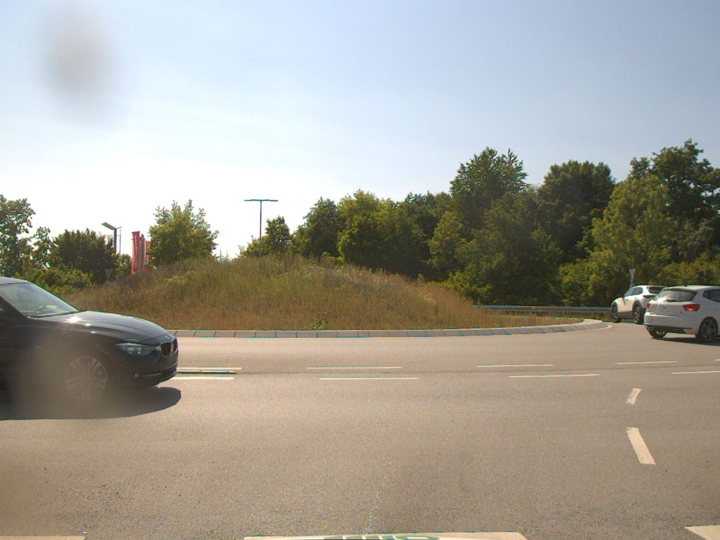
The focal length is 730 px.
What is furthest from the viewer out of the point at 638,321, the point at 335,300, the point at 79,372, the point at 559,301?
the point at 559,301

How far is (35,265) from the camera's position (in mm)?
58526

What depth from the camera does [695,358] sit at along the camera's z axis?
14.4 meters

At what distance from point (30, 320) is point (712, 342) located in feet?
53.5

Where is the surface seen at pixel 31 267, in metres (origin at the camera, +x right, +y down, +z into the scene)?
(-23.95, -0.12, 52.34)

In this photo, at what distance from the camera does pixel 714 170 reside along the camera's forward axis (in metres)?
61.8

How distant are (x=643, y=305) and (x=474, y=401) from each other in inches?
493

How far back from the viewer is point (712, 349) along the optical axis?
1634 cm

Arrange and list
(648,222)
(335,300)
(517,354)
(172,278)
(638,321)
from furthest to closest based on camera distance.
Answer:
(648,222)
(172,278)
(335,300)
(638,321)
(517,354)

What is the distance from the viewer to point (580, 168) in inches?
2715

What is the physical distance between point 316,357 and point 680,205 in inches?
2304

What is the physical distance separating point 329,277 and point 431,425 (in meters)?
20.2

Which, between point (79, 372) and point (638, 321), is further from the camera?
point (638, 321)

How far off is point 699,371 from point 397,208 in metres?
60.5

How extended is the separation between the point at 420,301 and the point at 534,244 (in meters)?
33.0

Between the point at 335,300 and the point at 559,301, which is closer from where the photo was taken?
the point at 335,300

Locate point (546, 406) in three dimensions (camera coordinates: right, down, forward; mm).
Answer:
(2179, 1520, 8547)

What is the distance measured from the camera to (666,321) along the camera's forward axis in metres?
18.9

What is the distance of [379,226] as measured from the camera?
2805 inches

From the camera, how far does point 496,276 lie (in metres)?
54.1

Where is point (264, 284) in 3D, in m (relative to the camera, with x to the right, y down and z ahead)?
(-3.55, 0.51, 26.88)

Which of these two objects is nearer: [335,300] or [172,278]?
[335,300]

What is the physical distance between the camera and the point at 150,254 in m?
75.7
